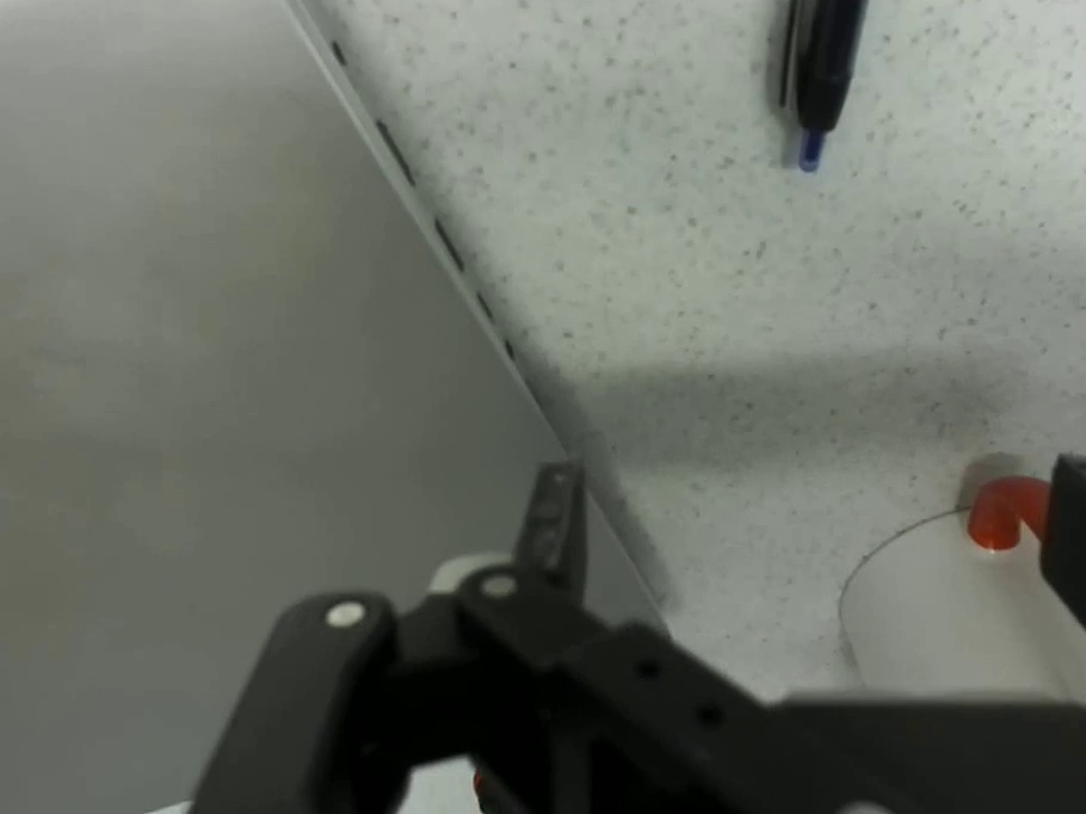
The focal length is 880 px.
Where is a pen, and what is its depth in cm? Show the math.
Position in the image: (831, 49)
Edges: (783, 53), (854, 65)
Size in the image = √((854 - 783)² + (65 - 53)²) = 72 px
Actual size ≈ 1.5 cm
Depth = focal length × actual size / size in the image = 880 × 1.5 / 72 = 18.3 cm
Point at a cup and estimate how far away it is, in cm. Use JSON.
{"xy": [961, 612], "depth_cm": 25.7}
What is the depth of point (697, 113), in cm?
18.7
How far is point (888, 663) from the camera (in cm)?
27.2
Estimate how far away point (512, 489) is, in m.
0.23
